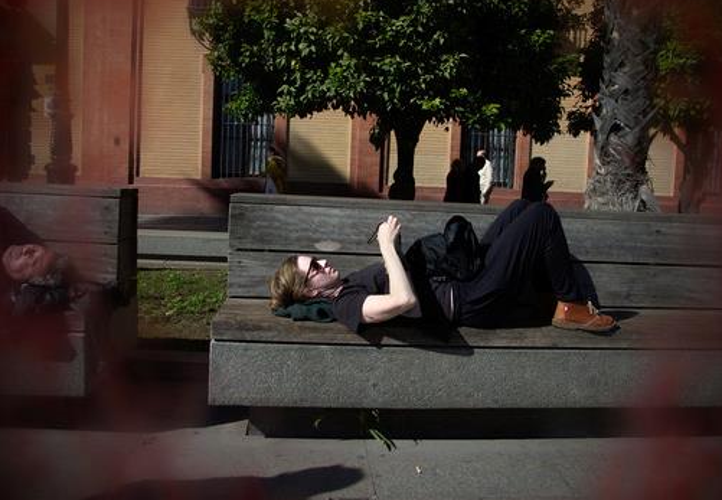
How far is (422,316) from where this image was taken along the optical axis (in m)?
3.39

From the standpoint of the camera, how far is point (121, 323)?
4157 millimetres

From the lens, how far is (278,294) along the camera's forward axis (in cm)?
350

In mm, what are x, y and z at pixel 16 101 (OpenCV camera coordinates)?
(-1466, -633, 3235)

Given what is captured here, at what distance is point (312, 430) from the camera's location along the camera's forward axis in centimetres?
369

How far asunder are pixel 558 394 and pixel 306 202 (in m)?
1.52

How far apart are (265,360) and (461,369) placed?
867 mm

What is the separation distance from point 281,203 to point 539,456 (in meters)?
1.75

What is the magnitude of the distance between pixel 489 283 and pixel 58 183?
2.08 metres

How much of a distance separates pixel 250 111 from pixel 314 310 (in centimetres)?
180

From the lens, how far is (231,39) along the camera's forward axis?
14.7 ft

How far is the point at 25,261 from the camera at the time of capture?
342 cm

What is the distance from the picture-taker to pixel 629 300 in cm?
402

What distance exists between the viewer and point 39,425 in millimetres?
3639

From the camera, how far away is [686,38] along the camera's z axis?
12.3 ft

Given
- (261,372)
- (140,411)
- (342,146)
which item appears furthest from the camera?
(342,146)

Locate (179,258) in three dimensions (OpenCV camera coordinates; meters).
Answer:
(-1.29, 0.06, 5.43)

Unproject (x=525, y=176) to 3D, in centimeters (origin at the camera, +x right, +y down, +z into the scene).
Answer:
(99, -44, 452)

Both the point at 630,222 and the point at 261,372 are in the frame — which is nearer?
the point at 261,372

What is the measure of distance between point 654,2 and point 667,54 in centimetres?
36

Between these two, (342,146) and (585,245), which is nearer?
(585,245)

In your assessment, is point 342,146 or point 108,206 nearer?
point 108,206

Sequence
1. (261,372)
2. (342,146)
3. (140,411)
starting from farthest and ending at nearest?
(342,146)
(140,411)
(261,372)
